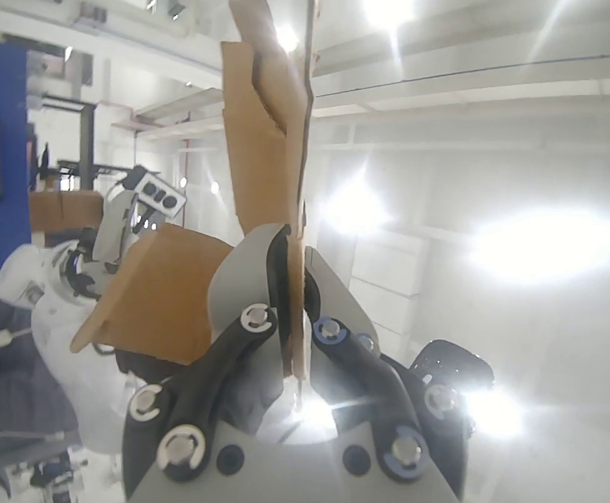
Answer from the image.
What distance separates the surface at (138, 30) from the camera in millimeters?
4956 mm
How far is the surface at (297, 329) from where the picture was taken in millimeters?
108 mm
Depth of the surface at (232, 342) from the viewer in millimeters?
80 mm
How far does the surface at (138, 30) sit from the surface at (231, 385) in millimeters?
6872 mm
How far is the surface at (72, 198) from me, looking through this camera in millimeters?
668 mm
